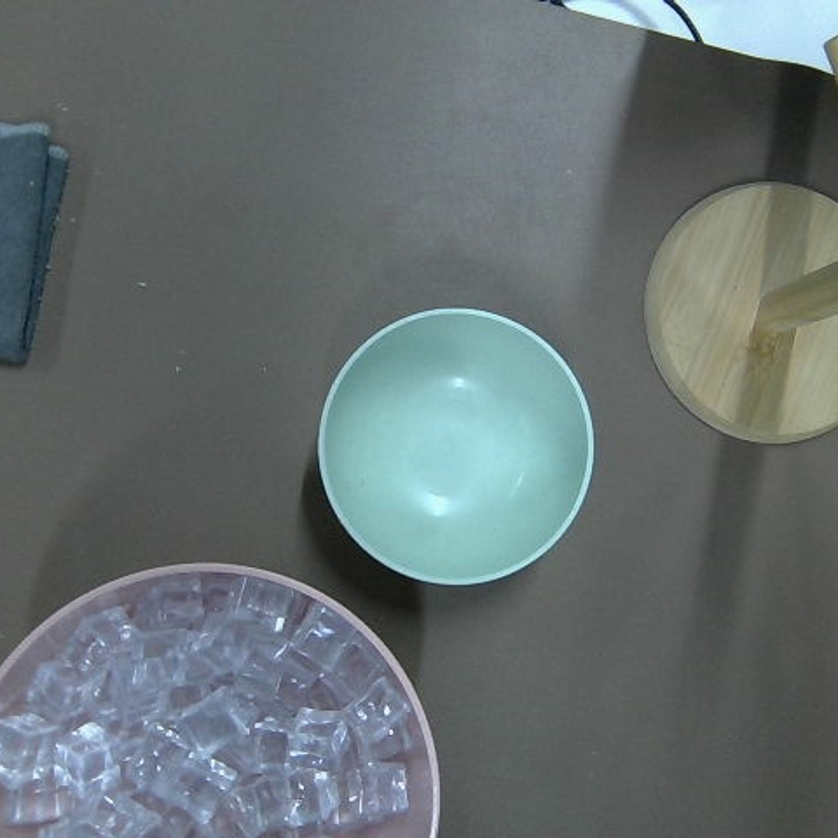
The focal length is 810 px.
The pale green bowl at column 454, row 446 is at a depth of 43.9 centimeters.
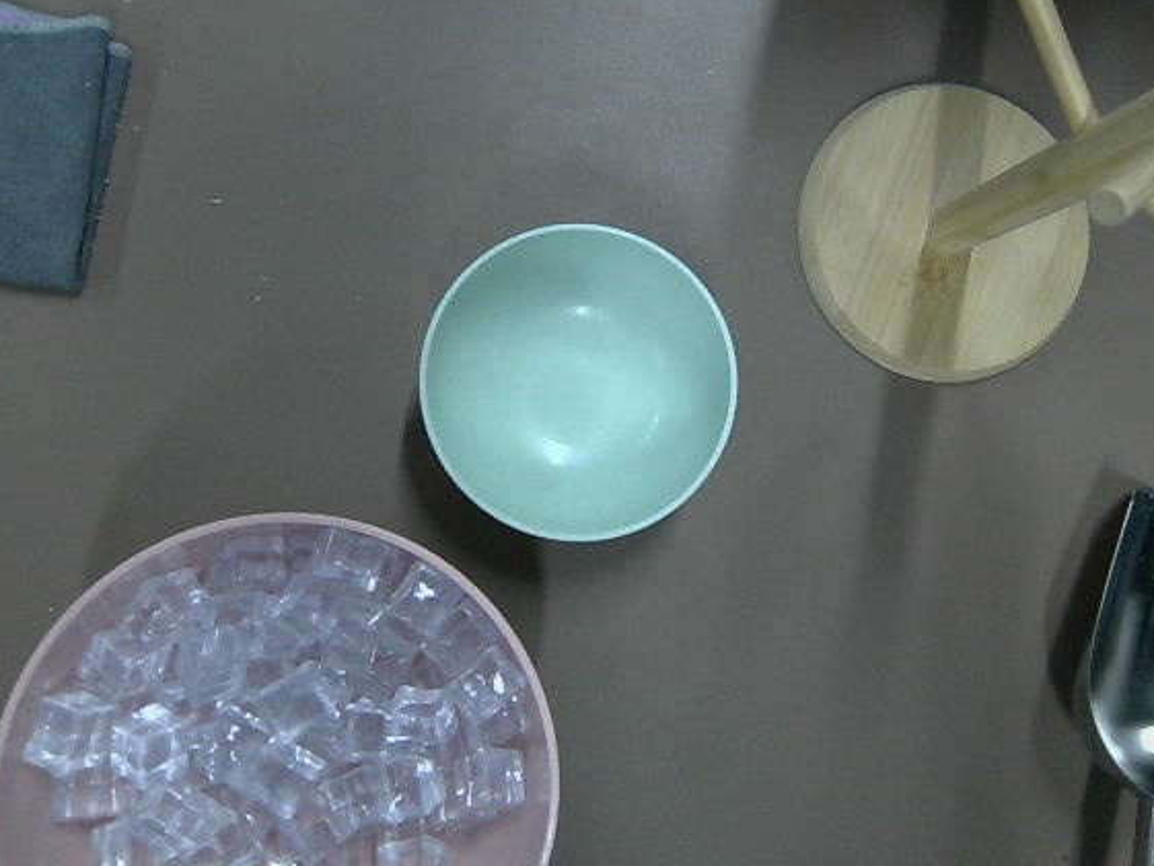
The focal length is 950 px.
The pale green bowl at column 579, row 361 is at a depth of 44.8 centimeters.
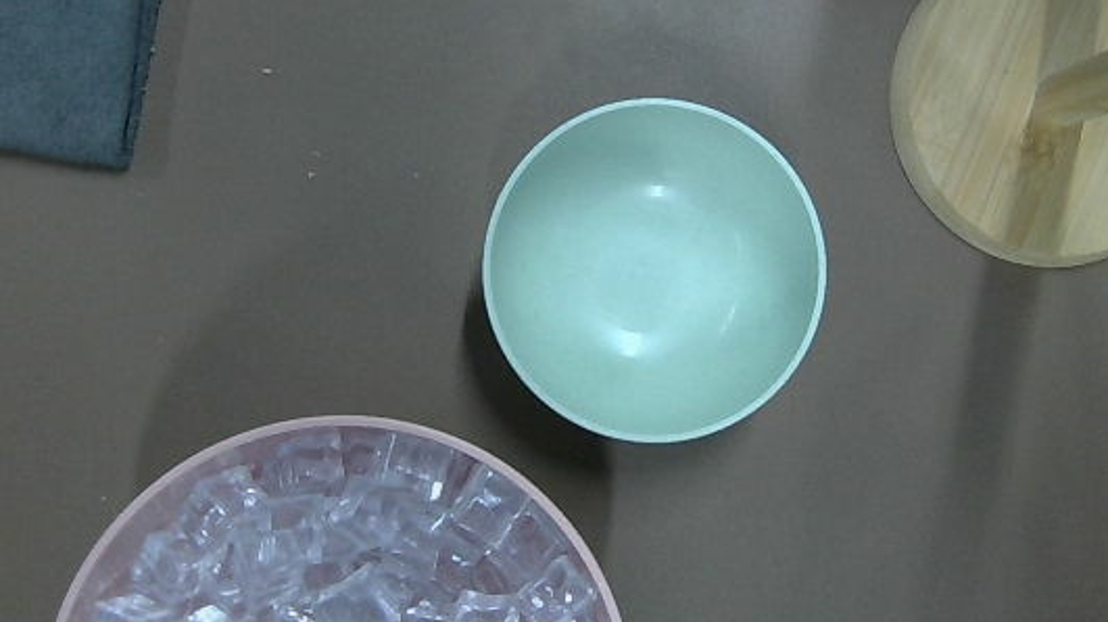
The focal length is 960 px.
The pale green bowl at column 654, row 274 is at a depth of 42.3 centimeters.
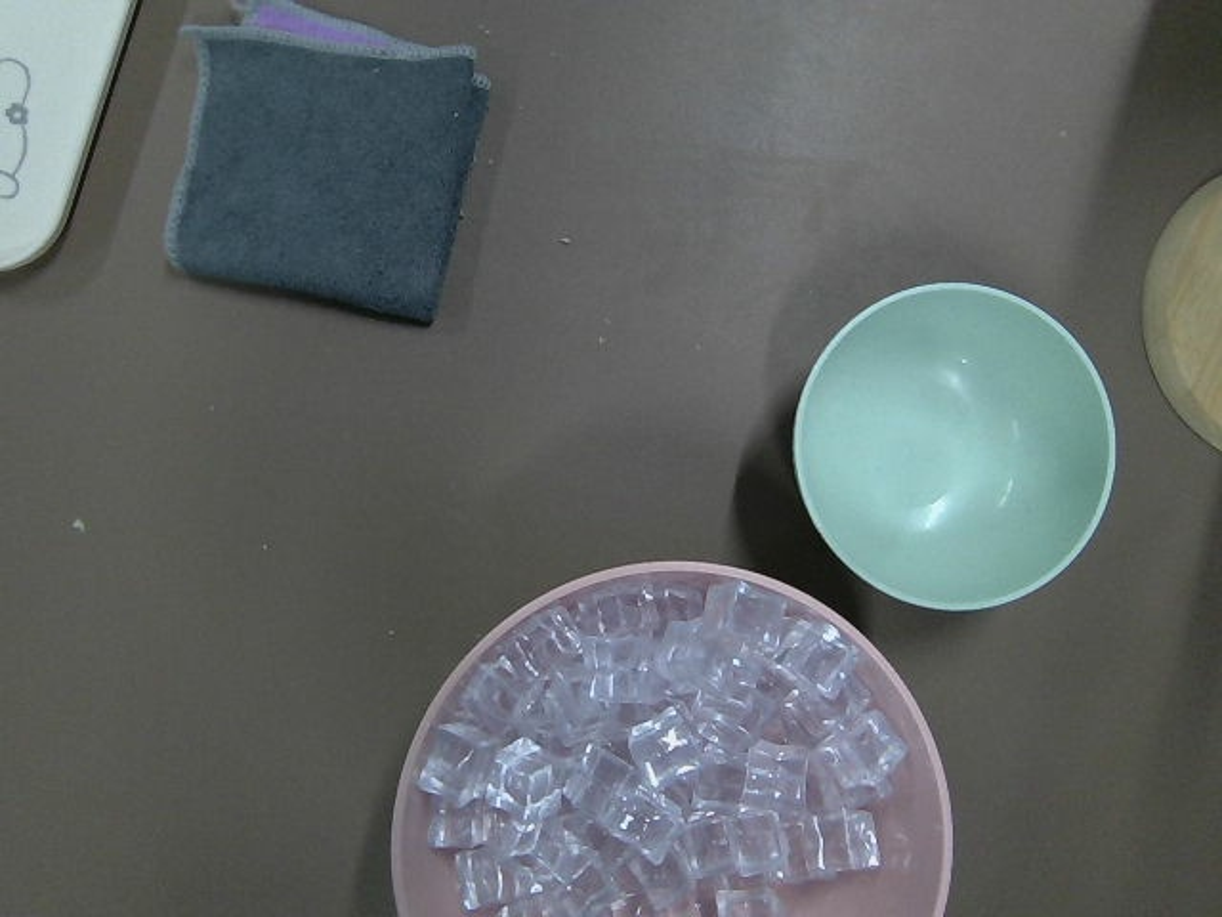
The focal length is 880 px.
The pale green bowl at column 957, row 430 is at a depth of 40.8 centimeters.
